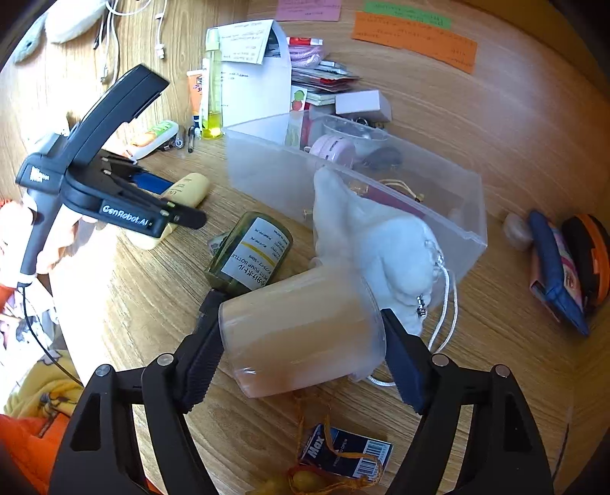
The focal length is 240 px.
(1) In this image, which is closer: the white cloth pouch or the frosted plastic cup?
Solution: The frosted plastic cup.
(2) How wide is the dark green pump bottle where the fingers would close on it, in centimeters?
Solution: About 4.0 cm.
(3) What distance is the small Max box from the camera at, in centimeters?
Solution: About 9.3 cm.
